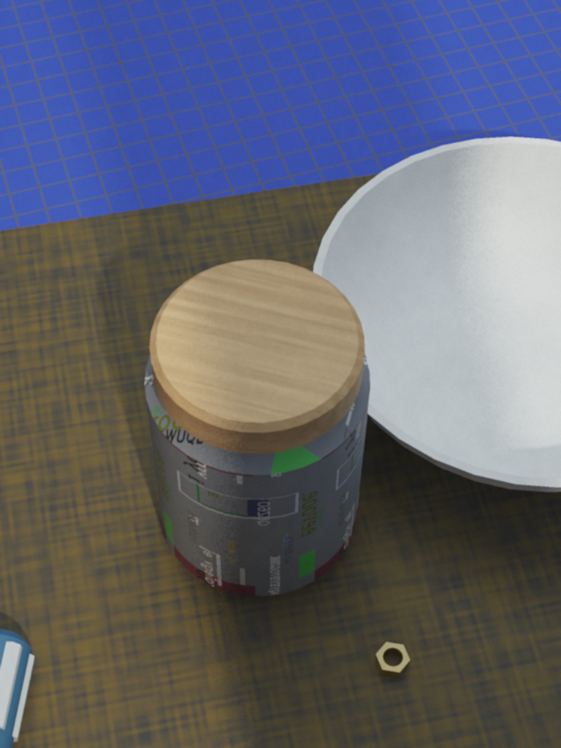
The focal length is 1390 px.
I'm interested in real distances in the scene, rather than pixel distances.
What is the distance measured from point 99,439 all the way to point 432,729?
156 millimetres

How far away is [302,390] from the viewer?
0.386 meters

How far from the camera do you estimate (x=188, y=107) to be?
59.8 centimetres

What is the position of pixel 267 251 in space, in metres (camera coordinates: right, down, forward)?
(-0.005, -0.049, 0.550)

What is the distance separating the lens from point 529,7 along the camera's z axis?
0.637 m

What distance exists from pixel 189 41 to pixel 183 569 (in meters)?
0.265

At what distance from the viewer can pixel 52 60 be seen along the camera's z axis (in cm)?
61.4

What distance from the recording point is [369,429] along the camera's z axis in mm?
502

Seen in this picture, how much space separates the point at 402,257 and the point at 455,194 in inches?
1.27

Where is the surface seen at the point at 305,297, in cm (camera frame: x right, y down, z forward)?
(0.7, -2.2, 40.5)

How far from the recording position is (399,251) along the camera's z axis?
1.723 ft

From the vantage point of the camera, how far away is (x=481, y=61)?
616 millimetres

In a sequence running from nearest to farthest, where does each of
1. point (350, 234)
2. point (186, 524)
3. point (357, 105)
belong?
point (186, 524) → point (350, 234) → point (357, 105)

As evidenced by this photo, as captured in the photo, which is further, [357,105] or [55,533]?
[357,105]

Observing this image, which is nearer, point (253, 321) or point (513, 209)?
point (253, 321)

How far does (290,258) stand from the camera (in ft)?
1.798

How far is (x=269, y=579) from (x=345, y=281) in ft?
0.388

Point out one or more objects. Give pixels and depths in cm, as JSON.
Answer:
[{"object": "nut", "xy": [397, 651], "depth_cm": 44.9}]
